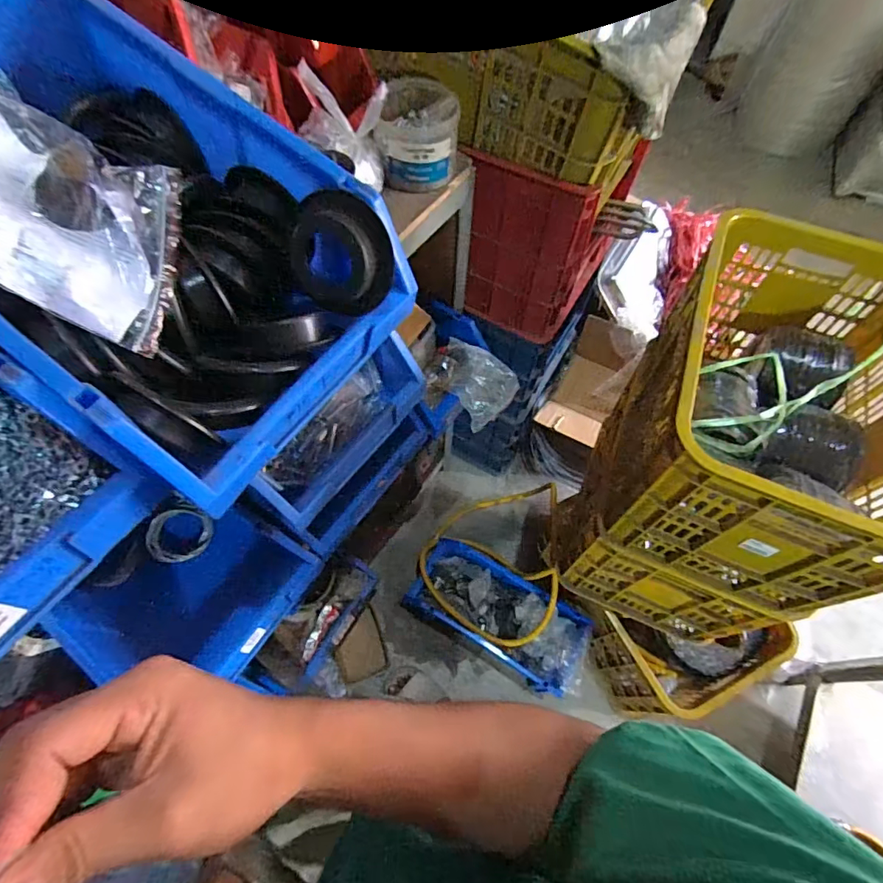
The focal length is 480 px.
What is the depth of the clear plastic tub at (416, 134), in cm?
64.6
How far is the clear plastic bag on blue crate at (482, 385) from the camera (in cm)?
94.5
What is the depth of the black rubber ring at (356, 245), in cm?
45.0
